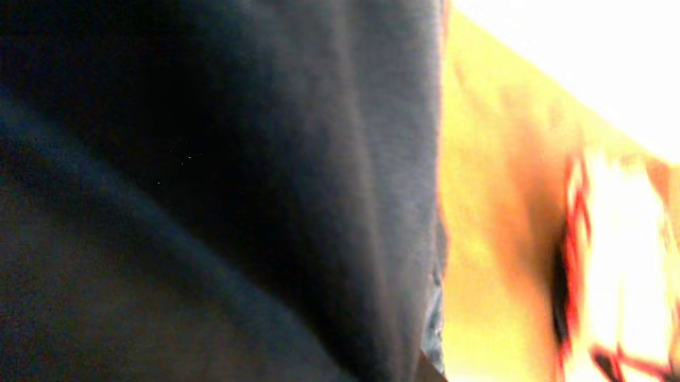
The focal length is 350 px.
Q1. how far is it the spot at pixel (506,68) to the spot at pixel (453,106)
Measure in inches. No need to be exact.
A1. around 6 inches

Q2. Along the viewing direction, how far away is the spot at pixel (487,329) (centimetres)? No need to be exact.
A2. around 47 centimetres

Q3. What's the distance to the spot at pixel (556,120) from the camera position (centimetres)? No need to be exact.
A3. around 61 centimetres

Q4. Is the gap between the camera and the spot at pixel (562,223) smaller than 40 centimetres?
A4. no

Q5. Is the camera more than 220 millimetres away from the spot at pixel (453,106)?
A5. yes

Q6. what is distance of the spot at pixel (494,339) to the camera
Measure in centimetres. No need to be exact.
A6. around 48 centimetres

